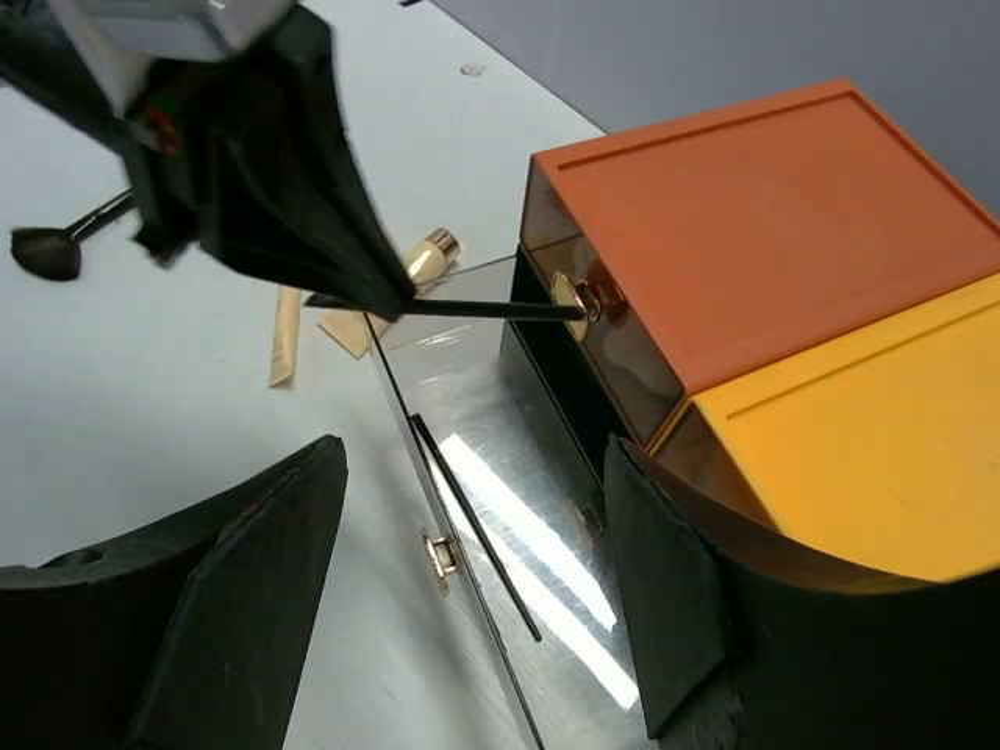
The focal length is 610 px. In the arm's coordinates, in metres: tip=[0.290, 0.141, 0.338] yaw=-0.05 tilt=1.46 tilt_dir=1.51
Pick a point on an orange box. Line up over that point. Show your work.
Orange box: pixel (730, 238)
Where the gripper would land: (439, 660)
Offset right in the picture ~ 0.136 m
Offset up in the picture ~ 0.174 m
Picture right, in the arm's axes = (cos(yaw), sin(yaw)) = (cos(-0.05), sin(-0.05)) = (0.999, -0.050)
Picture up, in the arm's axes = (-sin(yaw), cos(yaw)) = (0.050, 0.999)
Move = offset right * picture right + offset up * picture up = 0.136 * (0.999, -0.050) + 0.174 * (0.050, 0.999) = (0.145, 0.167) m
New position = tip + move = (0.290, 0.141) + (0.145, 0.167) = (0.435, 0.308) m
Distance to move = sqrt(0.145**2 + 0.167**2) = 0.221 m
Lined up before moving (within 0.02 m)? 0.221 >= 0.02, so no
